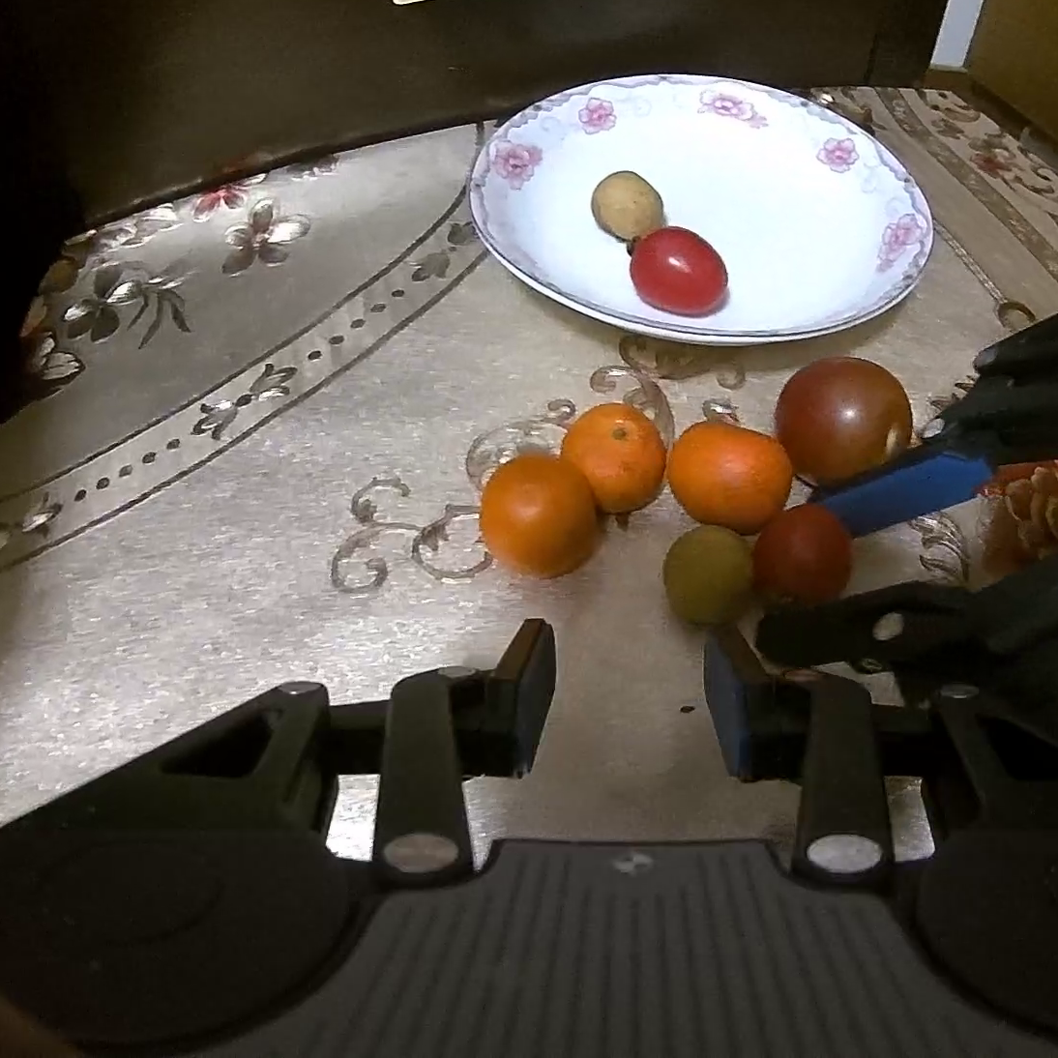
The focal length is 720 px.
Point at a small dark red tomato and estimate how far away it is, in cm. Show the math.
Position in the image: (675, 270)
Endpoints: (630, 264), (726, 276)
Size in pixels = √((726 - 630)² + (276 - 264)²) = 97 px
Real size ≈ 3.3 cm
Distance = focal length · real size / size in pixels = 720 · 3.3 / 97 = 24.5 cm
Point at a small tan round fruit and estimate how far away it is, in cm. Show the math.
Position in the image: (627, 204)
Endpoints: (596, 219), (656, 191)
Size in pixels = √((656 - 596)² + (219 - 191)²) = 66 px
Real size ≈ 2.5 cm
Distance = focal length · real size / size in pixels = 720 · 2.5 / 66 = 27.3 cm
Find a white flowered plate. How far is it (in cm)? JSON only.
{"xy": [815, 218], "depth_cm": 28.5}
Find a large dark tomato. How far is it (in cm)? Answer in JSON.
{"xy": [842, 414], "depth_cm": 19.4}
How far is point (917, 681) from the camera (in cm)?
13.8
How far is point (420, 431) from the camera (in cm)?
22.5
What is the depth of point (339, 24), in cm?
25.6
